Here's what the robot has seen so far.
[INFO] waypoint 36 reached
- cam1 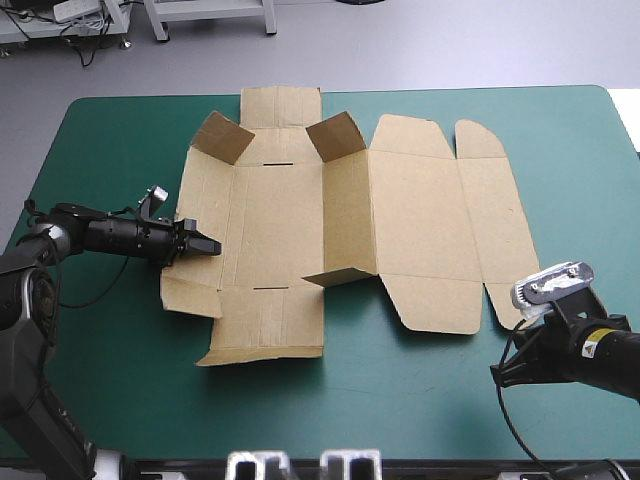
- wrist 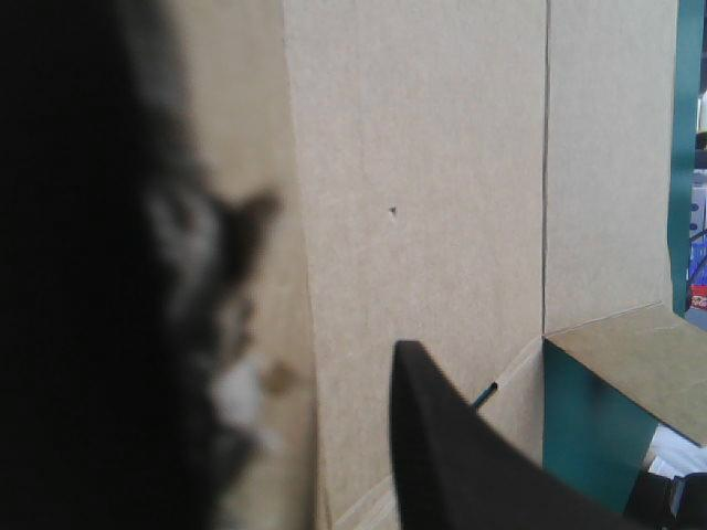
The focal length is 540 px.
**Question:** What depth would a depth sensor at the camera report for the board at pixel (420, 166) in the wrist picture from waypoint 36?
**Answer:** approximately 17.8 centimetres

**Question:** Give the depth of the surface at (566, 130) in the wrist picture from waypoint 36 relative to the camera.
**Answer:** approximately 28.0 centimetres

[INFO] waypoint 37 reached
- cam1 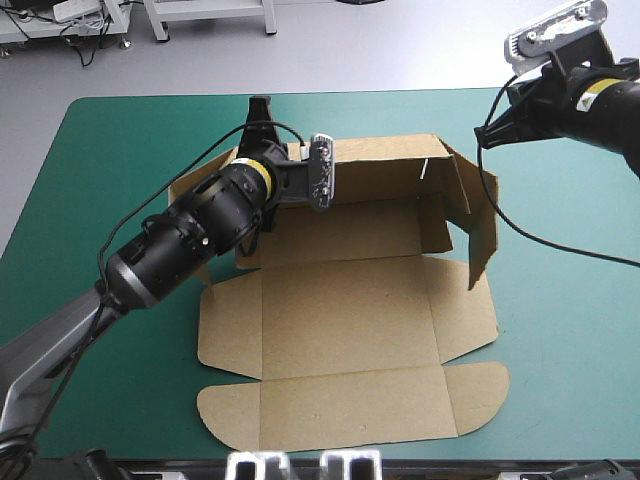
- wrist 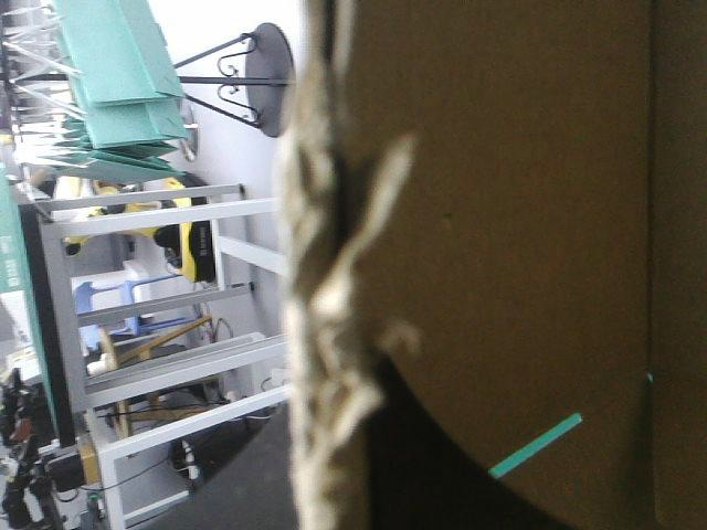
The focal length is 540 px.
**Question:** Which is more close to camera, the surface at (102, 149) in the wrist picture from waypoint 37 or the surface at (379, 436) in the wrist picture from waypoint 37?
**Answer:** the surface at (379, 436) in the wrist picture from waypoint 37

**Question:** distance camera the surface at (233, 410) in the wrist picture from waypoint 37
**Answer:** approximately 203.7 centimetres

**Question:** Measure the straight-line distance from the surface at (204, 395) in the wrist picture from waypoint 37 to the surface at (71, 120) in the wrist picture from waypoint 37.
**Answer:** approximately 269.0 centimetres

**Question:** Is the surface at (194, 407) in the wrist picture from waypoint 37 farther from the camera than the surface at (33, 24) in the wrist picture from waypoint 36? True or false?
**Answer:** true

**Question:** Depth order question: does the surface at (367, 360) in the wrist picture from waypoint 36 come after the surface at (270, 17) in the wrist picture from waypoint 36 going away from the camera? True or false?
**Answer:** true

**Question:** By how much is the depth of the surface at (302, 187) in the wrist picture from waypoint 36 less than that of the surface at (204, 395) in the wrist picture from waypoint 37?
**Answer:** 410.6 centimetres

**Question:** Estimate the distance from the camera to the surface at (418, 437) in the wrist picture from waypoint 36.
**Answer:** approximately 8.6 centimetres

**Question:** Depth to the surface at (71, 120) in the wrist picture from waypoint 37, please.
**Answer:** approximately 213.0 centimetres

